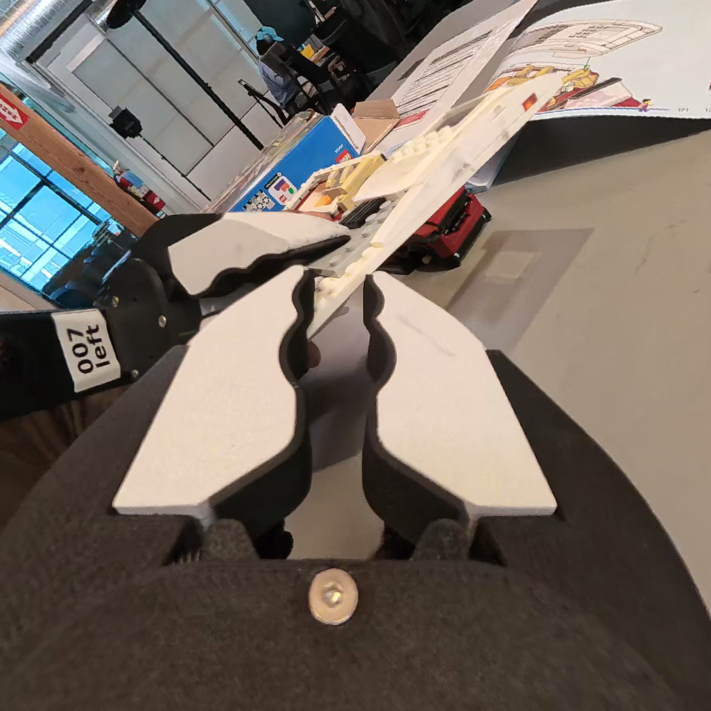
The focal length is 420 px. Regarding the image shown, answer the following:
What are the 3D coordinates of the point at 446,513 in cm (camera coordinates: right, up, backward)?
(1.4, -2.3, -6.8)

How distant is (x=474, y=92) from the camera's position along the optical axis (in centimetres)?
42.6

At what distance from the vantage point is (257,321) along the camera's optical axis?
102 mm

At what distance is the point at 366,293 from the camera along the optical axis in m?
0.118

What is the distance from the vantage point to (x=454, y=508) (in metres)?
0.068

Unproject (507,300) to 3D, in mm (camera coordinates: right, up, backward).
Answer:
(82, 32, -229)

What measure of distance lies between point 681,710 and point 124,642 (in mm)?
57

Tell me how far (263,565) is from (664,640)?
1.90 inches

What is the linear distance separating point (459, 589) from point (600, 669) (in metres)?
0.015

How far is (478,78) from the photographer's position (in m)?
0.446

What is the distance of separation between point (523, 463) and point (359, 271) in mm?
83

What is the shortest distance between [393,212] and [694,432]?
4.79 inches

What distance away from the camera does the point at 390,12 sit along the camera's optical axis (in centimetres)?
184.6

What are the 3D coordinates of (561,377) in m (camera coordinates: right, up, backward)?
(0.087, -0.008, -0.184)

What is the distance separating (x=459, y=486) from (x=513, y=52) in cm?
34.7

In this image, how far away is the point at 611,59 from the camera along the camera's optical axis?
23.7 cm

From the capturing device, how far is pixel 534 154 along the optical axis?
290mm

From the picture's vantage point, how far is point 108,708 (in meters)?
0.046
